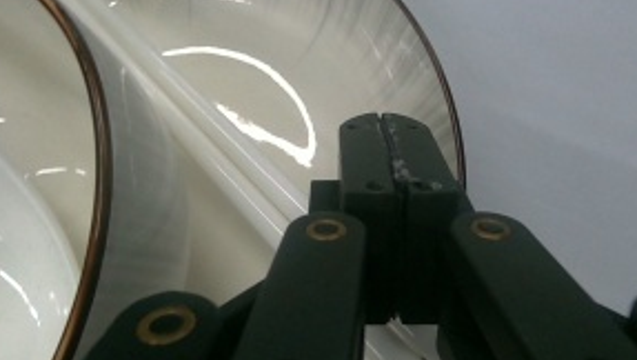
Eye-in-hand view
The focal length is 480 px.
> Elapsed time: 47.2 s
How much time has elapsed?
The elapsed time is 47.2 seconds.
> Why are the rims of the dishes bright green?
They aren't green; they're brown.
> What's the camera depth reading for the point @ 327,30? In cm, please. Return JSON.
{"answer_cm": 14.3}
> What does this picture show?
A dark robot gripper is held over shiny, pale dishes with brown rims and a thin white rod-like object, on a light surface.
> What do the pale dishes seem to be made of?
Glazed ceramic
